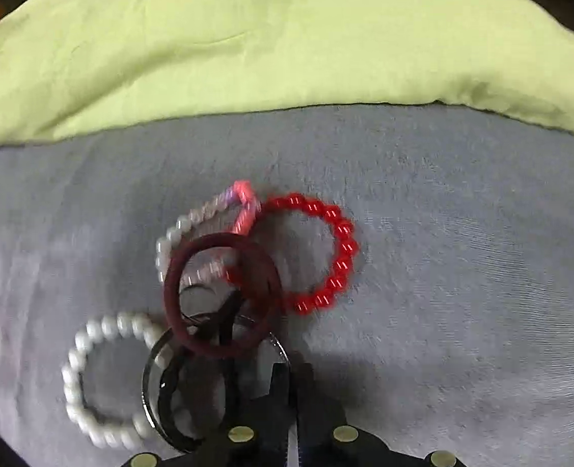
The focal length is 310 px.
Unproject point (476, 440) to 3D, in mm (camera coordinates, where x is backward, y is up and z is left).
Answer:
(-98, -88, -87)

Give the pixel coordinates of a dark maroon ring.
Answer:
(222, 294)

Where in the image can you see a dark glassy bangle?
(166, 391)

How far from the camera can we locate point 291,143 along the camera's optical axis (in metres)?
0.189

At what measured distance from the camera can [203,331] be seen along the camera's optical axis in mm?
114

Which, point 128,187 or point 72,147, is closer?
point 128,187

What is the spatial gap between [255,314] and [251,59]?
0.174m

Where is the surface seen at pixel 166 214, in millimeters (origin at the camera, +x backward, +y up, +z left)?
(-166, 12, 67)

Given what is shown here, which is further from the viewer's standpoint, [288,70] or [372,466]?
[288,70]

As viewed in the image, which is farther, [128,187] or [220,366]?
[128,187]

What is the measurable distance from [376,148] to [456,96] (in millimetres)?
89

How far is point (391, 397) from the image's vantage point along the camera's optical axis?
0.112 metres

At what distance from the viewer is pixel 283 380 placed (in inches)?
4.13

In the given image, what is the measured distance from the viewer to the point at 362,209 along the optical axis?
6.31 inches

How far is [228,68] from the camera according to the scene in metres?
0.199

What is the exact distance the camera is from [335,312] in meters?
0.133

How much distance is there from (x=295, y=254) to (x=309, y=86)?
0.406 feet

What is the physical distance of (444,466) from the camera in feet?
0.178

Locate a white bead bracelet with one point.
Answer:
[100, 381]

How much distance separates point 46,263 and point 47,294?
23 mm
